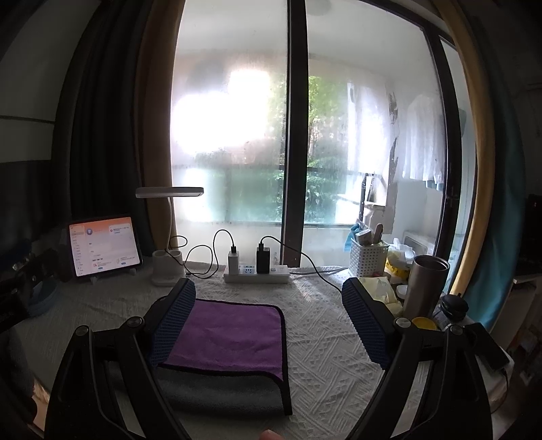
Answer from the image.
From the camera's point of view, is pixel [239, 171] or the steel tumbler at pixel [425, 288] farther away?
(a) pixel [239, 171]
(b) the steel tumbler at pixel [425, 288]
(a) pixel [239, 171]
How far away does pixel [332, 344] sit from the point where this was shot?
(a) 33.2 centimetres
(b) 70.9 centimetres
(a) 33.2 centimetres
Which is closer to where the photo was taken from, pixel [196, 107] or pixel [145, 279]?
(a) pixel [196, 107]
(b) pixel [145, 279]
(b) pixel [145, 279]
Compare the depth of the white perforated basket at pixel [367, 256] and pixel [205, 157]. Which is farther?
(a) pixel [205, 157]
(b) the white perforated basket at pixel [367, 256]
(a) pixel [205, 157]
